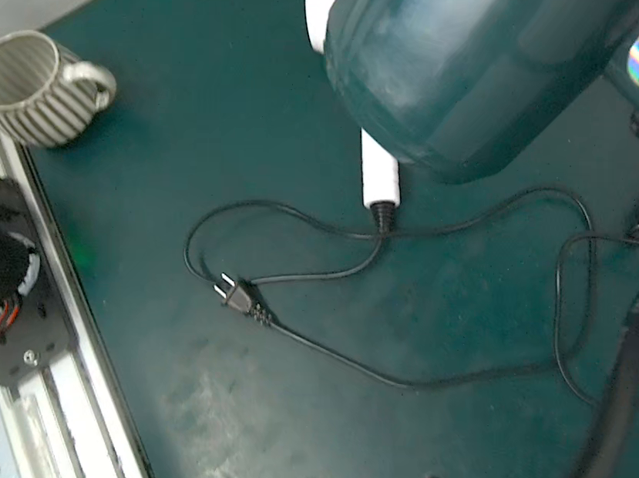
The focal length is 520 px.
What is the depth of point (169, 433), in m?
0.45
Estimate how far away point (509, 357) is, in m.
0.45
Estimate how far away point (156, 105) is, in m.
0.58
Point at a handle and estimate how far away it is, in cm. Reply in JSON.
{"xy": [85, 74], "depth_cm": 51.9}
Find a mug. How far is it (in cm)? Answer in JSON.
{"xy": [44, 93], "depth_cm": 50.3}
